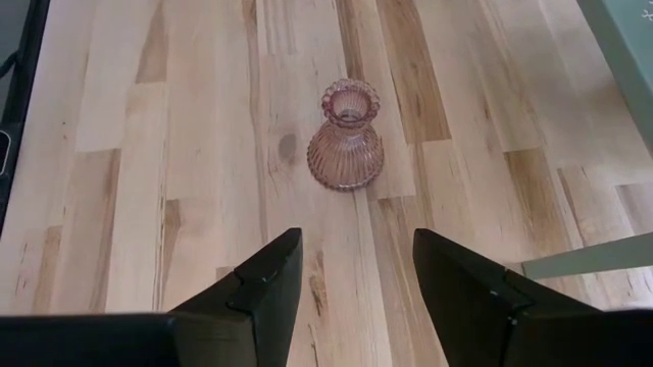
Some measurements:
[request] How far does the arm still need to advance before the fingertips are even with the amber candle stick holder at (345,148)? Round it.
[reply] Approx. 0.16 m.
